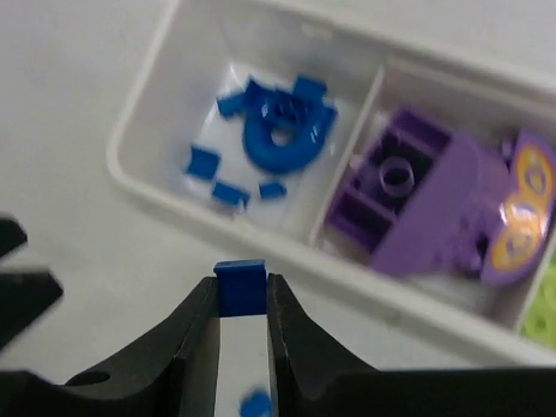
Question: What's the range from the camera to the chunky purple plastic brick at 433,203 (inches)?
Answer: That's 7.0 inches.

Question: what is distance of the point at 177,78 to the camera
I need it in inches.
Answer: Depth: 8.9 inches.

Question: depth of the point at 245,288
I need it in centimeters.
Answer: The depth is 14.4 centimeters.

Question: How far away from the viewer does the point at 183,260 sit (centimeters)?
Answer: 25.5 centimeters, roughly.

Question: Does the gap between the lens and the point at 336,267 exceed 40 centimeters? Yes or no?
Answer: no

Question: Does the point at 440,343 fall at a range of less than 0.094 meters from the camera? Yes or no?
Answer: no

